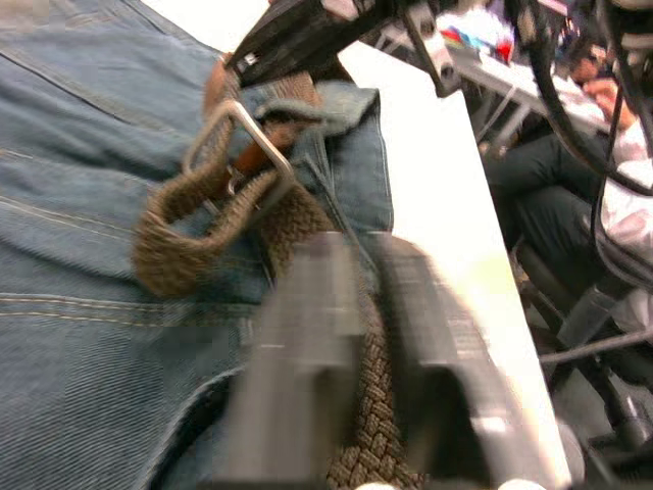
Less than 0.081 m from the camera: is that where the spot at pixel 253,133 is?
No
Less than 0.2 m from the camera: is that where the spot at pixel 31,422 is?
Yes
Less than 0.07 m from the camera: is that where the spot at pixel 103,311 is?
No
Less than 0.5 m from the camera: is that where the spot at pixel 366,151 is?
Yes
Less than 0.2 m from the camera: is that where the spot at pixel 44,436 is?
Yes
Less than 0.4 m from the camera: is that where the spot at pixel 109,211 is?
Yes
